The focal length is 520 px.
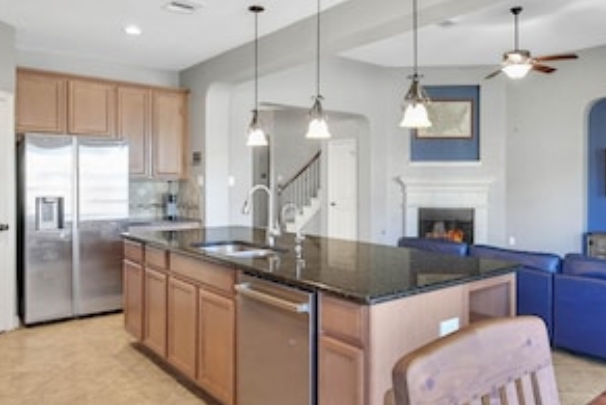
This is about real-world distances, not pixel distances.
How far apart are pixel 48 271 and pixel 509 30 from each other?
4.82m

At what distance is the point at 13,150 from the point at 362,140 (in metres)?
4.07

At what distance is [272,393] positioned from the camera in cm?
238

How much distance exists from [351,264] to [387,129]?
458cm

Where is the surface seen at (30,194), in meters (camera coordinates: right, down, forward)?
(-2.35, -0.08, 4.50)

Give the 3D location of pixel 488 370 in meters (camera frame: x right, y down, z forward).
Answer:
(0.37, 0.33, 1.03)

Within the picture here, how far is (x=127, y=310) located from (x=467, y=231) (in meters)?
4.55

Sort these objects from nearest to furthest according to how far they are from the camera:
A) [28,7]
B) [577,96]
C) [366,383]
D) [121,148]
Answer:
[366,383], [28,7], [121,148], [577,96]

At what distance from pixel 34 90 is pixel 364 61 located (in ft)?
12.2

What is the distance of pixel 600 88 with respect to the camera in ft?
19.2

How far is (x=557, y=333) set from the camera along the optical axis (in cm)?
373

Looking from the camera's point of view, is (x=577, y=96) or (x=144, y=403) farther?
(x=577, y=96)

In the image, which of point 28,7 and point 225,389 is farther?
point 28,7

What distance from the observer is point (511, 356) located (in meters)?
1.10

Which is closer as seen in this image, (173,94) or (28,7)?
(28,7)

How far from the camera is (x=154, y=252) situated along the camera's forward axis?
3.52 metres

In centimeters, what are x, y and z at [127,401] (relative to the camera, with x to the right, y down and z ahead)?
(-102, 116, 306)

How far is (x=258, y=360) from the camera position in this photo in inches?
96.7

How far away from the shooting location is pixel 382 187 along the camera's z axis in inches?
269

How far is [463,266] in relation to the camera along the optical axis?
2456 mm

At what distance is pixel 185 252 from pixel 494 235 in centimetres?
484

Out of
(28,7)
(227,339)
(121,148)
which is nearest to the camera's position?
(227,339)

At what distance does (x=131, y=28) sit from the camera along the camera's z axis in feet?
14.4
